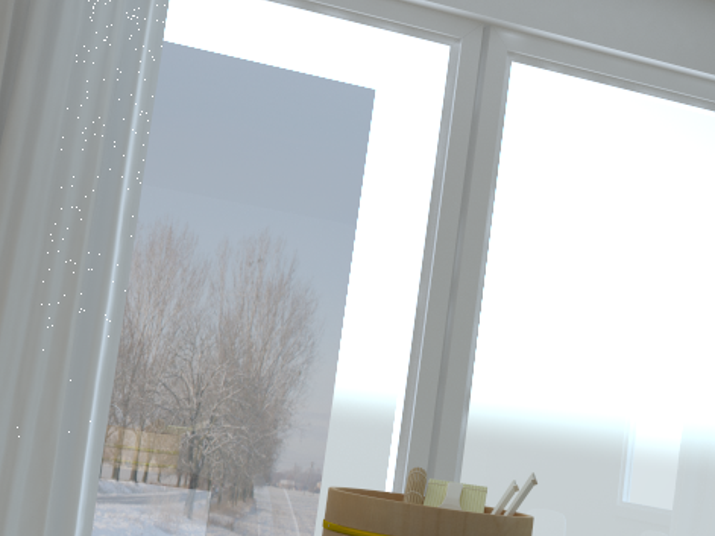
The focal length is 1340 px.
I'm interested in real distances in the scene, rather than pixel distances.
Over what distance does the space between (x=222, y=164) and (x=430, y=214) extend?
2.11ft

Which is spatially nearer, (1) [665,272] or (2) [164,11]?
(2) [164,11]

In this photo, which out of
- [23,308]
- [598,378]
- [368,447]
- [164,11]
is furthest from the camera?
[598,378]

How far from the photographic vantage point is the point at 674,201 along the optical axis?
4307 millimetres

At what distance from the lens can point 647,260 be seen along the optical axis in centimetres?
425

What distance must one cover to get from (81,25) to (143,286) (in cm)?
72

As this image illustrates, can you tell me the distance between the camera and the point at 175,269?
12.2 ft

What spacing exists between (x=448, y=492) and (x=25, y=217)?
139 cm

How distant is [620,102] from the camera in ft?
14.0

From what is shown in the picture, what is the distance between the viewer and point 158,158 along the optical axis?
146 inches

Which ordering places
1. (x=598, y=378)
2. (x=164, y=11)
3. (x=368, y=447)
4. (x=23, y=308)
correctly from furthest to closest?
(x=598, y=378)
(x=368, y=447)
(x=164, y=11)
(x=23, y=308)

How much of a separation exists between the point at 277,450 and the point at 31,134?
3.63 feet

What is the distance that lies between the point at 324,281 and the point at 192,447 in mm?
599

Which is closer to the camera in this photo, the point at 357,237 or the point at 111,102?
the point at 111,102

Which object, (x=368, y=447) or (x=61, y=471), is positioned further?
(x=368, y=447)

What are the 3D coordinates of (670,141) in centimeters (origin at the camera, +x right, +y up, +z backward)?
(101, 41, -431)

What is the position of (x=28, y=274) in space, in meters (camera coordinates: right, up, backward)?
(-0.83, -0.01, -3.39)

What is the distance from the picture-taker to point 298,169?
3857mm

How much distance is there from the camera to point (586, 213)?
165 inches

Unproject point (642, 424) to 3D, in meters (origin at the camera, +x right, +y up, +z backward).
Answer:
(0.89, -0.48, -4.21)

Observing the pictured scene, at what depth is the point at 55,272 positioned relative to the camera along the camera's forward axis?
340 centimetres

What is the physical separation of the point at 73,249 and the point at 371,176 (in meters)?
0.94

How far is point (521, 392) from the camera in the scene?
13.3 ft
